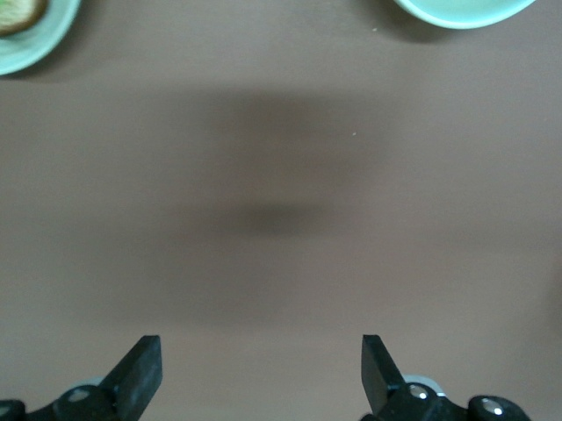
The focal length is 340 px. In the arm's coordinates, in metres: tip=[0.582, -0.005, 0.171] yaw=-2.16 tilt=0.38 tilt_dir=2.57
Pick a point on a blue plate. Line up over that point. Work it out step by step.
Blue plate: pixel (22, 48)
Going straight down, the gripper lands at: (270, 197)
Offset right in the image: about -0.183 m
Offset up in the image: about 0.132 m
Image right, in the arm's axes = (cos(yaw), sin(yaw)) = (cos(-2.16), sin(-2.16)) = (-0.556, -0.831)
Image up, in the arm's axes = (-sin(yaw), cos(yaw)) = (0.831, -0.556)
Move = offset right * image right + offset up * image up = -0.183 * (-0.556, -0.831) + 0.132 * (0.831, -0.556) = (0.211, 0.079) m
Goal = tip + move = (0.582, -0.005) + (0.211, 0.079) = (0.793, 0.074) m
Distance to move = sqrt(0.211^2 + 0.079^2) = 0.225 m
Lined up before the move (within 0.02 m)? 0.225 >= 0.02, so no
